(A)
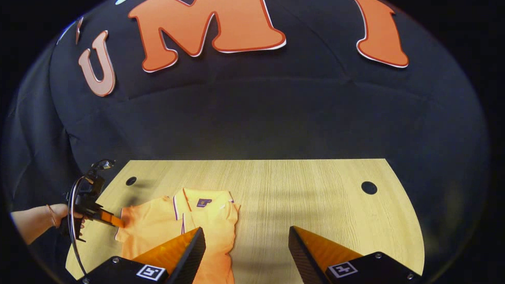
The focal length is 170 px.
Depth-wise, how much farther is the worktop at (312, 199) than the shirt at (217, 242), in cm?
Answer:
9.2
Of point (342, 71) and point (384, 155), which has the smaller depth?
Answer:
point (342, 71)
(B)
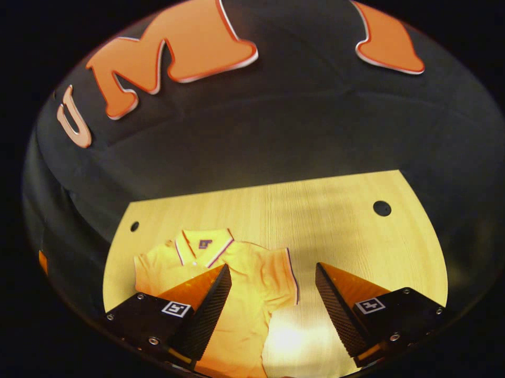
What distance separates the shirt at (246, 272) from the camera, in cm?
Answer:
31.9
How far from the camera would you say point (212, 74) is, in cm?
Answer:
20.4
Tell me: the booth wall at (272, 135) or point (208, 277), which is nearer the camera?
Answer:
point (208, 277)
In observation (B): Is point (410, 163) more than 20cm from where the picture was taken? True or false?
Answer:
True
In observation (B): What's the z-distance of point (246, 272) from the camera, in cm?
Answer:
32.1
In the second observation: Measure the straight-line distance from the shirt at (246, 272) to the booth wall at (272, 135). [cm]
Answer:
33.0
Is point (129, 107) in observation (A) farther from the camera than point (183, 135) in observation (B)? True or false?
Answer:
True
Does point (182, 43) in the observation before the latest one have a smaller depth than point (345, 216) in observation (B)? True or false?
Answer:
True
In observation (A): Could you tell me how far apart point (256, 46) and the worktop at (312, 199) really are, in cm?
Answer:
40.5
